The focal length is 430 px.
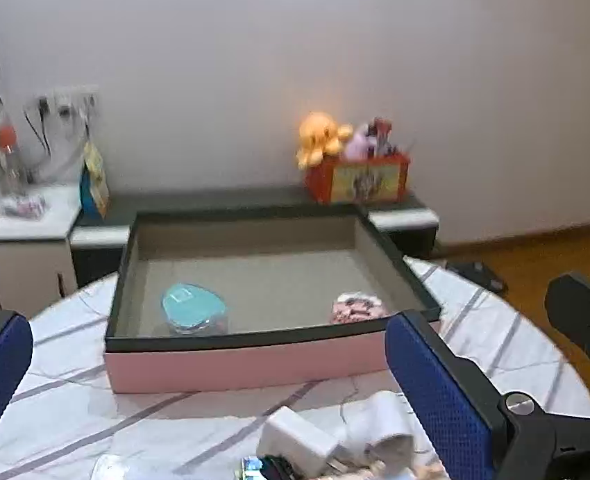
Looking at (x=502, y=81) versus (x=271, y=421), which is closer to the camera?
(x=271, y=421)

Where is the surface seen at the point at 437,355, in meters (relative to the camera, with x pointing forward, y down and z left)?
(0.091, 0.026, -0.033)

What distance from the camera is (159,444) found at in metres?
0.269

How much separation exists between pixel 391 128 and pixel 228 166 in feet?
2.062

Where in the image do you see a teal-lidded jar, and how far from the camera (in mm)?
[192,308], 354 mm

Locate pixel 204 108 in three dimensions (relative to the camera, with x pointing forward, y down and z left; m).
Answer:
(1.356, -0.437, 0.296)

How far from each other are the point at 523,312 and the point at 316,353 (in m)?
1.545

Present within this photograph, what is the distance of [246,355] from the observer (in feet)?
1.028

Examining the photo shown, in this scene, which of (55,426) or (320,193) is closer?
(55,426)

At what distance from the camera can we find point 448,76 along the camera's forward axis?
152.0 cm

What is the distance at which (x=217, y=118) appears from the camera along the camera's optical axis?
138.4 centimetres

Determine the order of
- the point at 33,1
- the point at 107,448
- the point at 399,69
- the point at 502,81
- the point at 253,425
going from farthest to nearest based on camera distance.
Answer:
1. the point at 502,81
2. the point at 399,69
3. the point at 33,1
4. the point at 253,425
5. the point at 107,448

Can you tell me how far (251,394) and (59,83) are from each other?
4.266ft

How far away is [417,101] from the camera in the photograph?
1536 mm

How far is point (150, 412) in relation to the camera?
29.5 cm

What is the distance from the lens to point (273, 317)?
41.0cm

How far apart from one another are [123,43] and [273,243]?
3.442 ft

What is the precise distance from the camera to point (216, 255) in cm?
50.1
